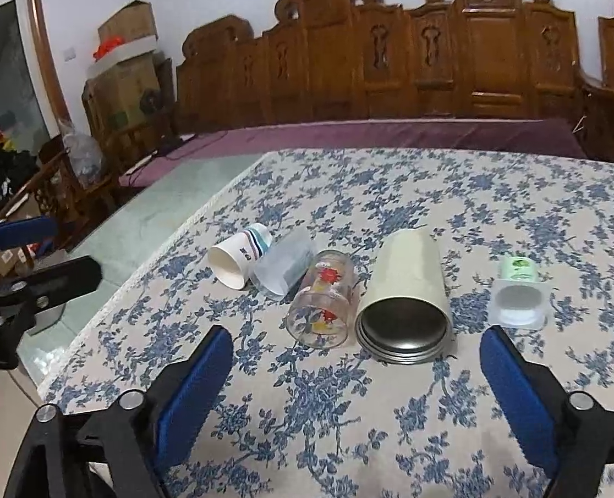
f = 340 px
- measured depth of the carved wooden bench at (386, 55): 119.9 cm
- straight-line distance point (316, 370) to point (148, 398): 27.5 cm
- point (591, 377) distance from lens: 22.2 cm
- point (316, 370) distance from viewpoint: 33.6 cm
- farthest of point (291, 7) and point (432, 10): point (291, 7)
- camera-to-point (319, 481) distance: 24.0 cm
